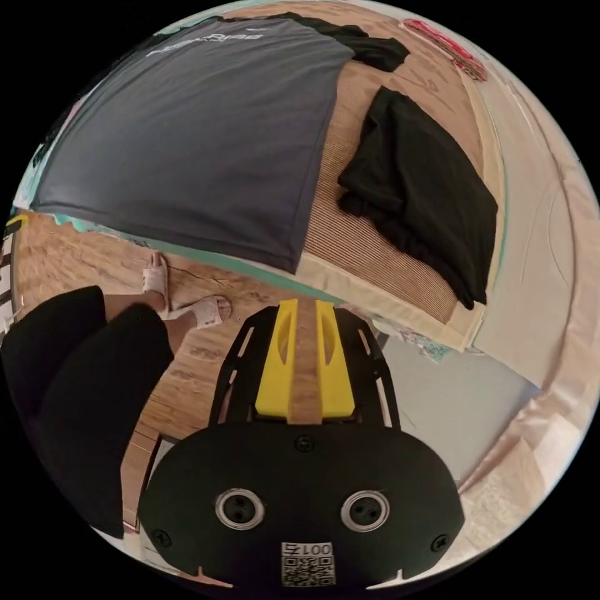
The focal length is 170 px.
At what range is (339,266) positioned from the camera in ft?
0.819

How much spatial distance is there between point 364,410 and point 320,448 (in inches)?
0.95

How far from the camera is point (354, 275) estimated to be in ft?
0.839

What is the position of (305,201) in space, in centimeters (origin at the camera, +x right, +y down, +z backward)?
(0.5, -13.4, -20.2)

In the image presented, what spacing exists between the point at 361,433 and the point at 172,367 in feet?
5.061

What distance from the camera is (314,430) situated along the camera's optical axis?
0.155ft

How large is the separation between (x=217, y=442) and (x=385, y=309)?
291 mm

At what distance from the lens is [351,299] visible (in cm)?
26.6

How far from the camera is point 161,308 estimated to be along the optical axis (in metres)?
0.885

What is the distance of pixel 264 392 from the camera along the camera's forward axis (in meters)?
0.065

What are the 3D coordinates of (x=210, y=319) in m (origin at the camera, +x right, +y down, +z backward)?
(-0.519, 0.077, -0.920)

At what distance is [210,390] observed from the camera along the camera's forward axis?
1220mm

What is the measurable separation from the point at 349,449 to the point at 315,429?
1.3cm

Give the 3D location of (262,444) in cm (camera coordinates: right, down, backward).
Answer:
(-1.2, 4.3, -4.3)

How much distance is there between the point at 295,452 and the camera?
4.1 cm

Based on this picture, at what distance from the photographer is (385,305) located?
0.274 meters
